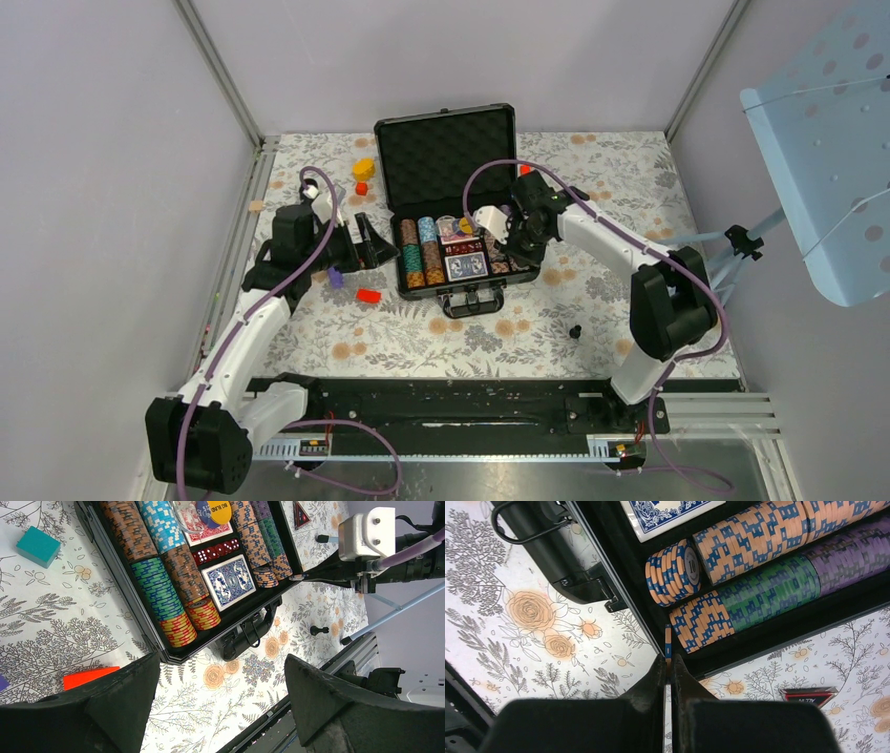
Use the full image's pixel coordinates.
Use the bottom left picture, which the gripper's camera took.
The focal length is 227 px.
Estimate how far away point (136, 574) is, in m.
0.25
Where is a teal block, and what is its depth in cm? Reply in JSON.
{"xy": [37, 546], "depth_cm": 21.1}
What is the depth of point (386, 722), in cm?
5.5
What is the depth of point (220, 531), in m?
0.35
